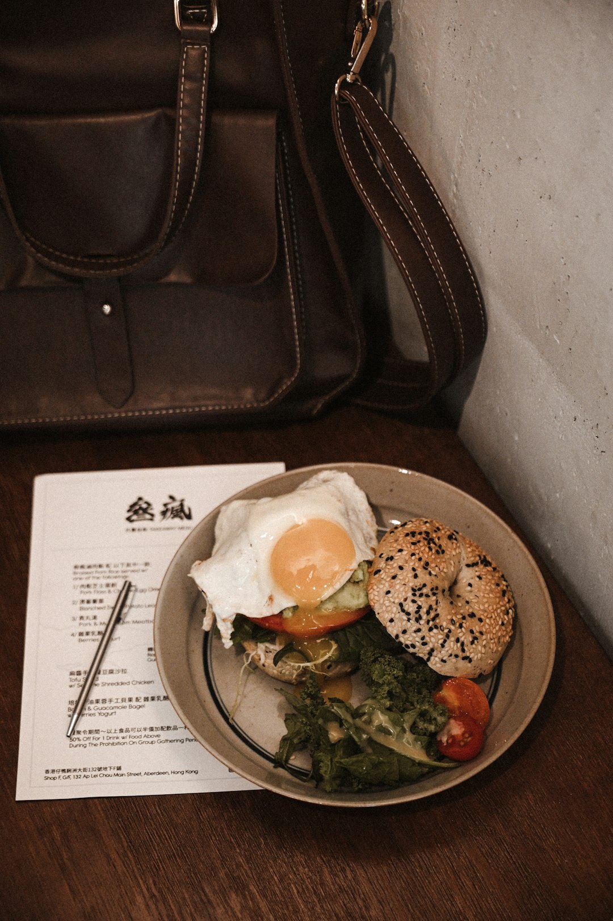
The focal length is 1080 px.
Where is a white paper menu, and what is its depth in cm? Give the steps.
Location: (78, 618)
Edges: (94, 795), (127, 471)
Apparent span = √((127 - 94)² + (795 - 471)²) = 326 px
Real span ≈ 19.0 cm
Distance from the camera = focal length × real span / apparent span = 1080 × 19.0 / 326 = 62.9 cm
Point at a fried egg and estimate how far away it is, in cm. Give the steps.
Location: (286, 550)
Edges: (206, 596), (367, 500)
Apparent span = √((367 - 206)² + (596 - 500)²) = 187 px
Real span ≈ 10.3 cm
Distance from the camera = focal length × real span / apparent span = 1080 × 10.3 / 187 = 59.5 cm
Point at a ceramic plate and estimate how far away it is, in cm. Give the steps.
Location: (259, 698)
Edges: (165, 684), (546, 596)
Apparent span = √((546 - 165)² + (684 - 596)²) = 391 px
Real span ≈ 21.4 cm
Distance from the camera = focal length × real span / apparent span = 1080 × 21.4 / 391 = 59.1 cm
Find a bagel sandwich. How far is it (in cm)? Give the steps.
Location: (441, 597)
Edges: (389, 530), (494, 665)
Apparent span = √((494 - 389)² + (665 - 530)²) = 171 px
Real span ≈ 9.2 cm
Distance from the camera = focal length × real span / apparent span = 1080 × 9.2 / 171 = 58.1 cm
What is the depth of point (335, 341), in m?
0.695
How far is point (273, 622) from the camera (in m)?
0.587
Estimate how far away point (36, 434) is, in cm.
71.8
